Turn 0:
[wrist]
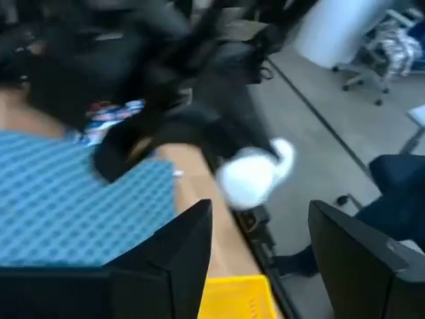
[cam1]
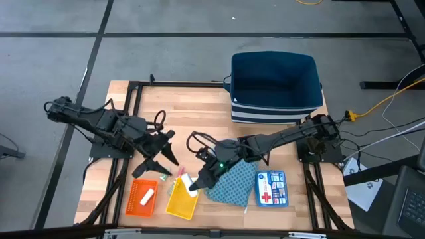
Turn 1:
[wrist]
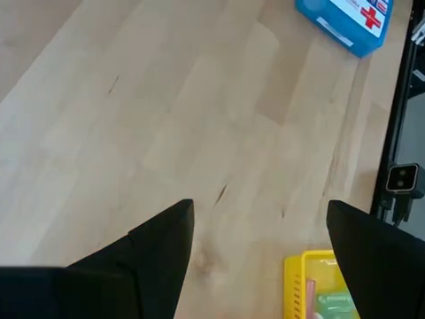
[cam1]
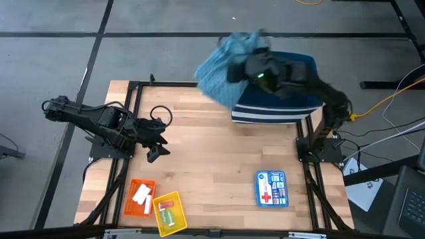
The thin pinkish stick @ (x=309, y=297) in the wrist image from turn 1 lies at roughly 36.4 cm from the camera.
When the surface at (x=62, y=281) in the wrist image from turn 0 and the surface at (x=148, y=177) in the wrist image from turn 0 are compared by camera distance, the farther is the surface at (x=148, y=177) in the wrist image from turn 0.
